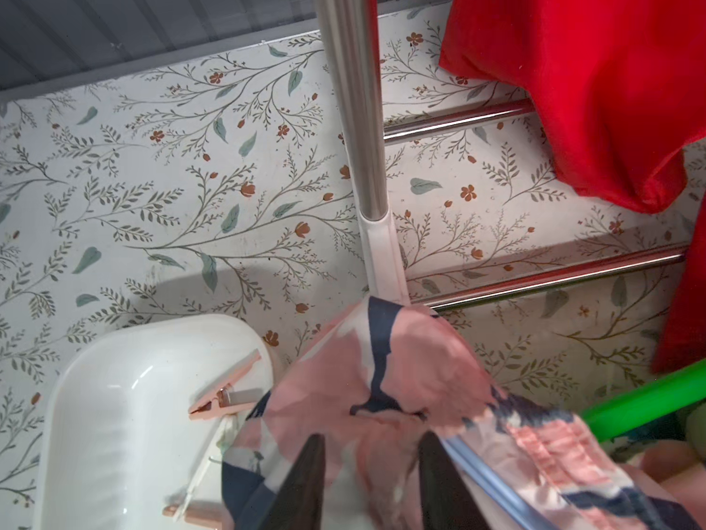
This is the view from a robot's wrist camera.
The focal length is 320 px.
Q1. What depth does the camera see the point at 622,415 at?
A) 17 centimetres
B) 8 centimetres
C) 33 centimetres
D) 65 centimetres
A1. A

Q2. Tell me the distance from the viewpoint to the point at 338,198.
A) 61 centimetres
B) 9 centimetres
C) 18 centimetres
D) 33 centimetres
A2. D

Q3. What's the depth of the point at 405,219 in this frame?
A) 14 centimetres
B) 6 centimetres
C) 31 centimetres
A3. C

Q4. Camera-to-point at 570,414 range?
A) 5 centimetres
B) 10 centimetres
C) 20 centimetres
A4. B

Q5. Can you tell how far the point at 199,522 is from the camera?
A) 25 centimetres
B) 39 centimetres
A5. A

Q6. Is distance camera to the point at 167,216 smaller than 80 centimetres?
A) No
B) Yes
A6. B

Q7. Please determine how far apart the point at 332,449 and the point at 338,198 are.
A) 3 centimetres
B) 25 centimetres
C) 12 centimetres
D) 6 centimetres
A7. B

Q8. the depth at the point at 332,449?
A) 3 centimetres
B) 22 centimetres
C) 11 centimetres
D) 6 centimetres
A8. C

